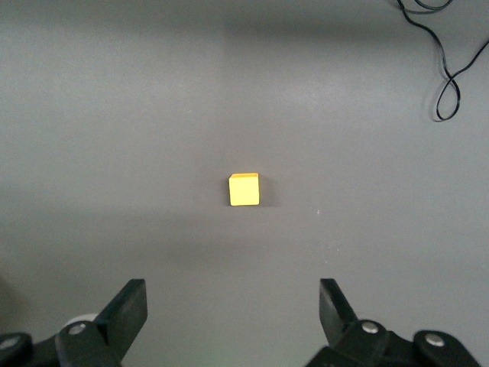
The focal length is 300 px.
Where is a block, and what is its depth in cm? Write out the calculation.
Position in the image: (244, 189)
Opposite edges: (228, 189), (260, 189)
Apparent span = 260 - 228 = 32 px
Actual span ≈ 5.5 cm
Depth = focal length * actual span / apparent span = 300 * 5.5 / 32 = 51.6 cm
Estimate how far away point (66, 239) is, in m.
0.609
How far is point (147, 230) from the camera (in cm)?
59.7
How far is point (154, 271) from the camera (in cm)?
61.2
